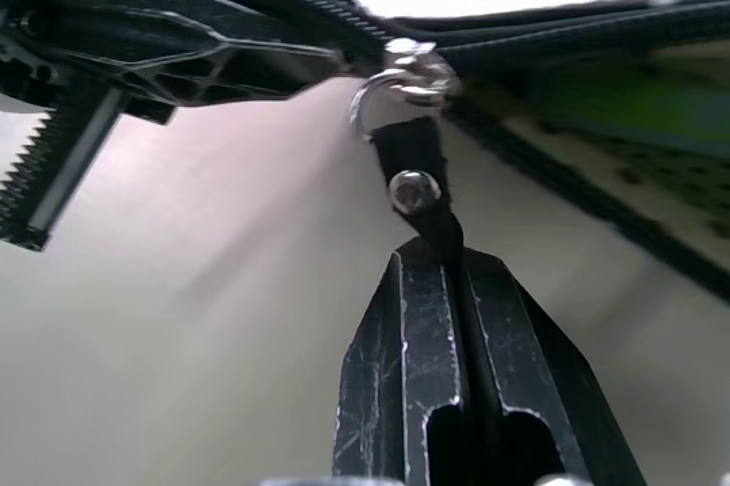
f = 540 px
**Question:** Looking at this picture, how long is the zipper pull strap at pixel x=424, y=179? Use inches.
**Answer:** 0.8 inches

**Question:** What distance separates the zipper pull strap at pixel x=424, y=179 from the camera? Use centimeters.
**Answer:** 8.0 centimeters

